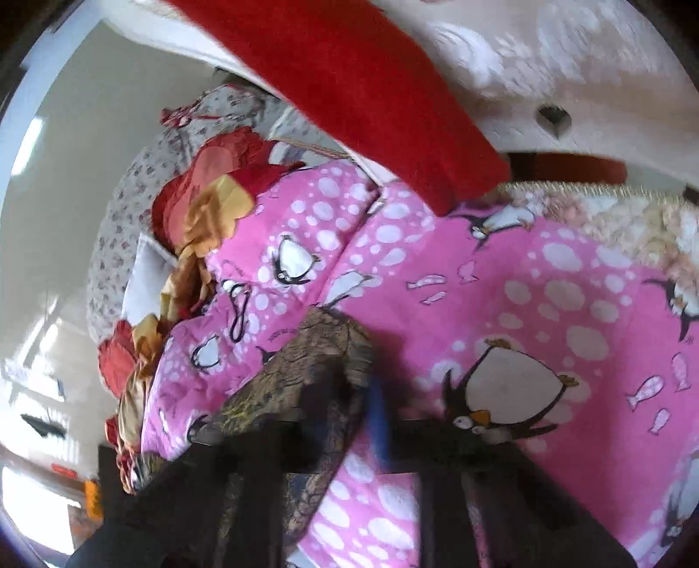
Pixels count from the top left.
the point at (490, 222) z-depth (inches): 5.4
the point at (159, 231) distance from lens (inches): 25.5
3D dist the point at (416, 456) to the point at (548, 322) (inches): 3.0
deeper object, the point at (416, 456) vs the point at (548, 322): point at (548, 322)
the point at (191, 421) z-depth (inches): 7.6
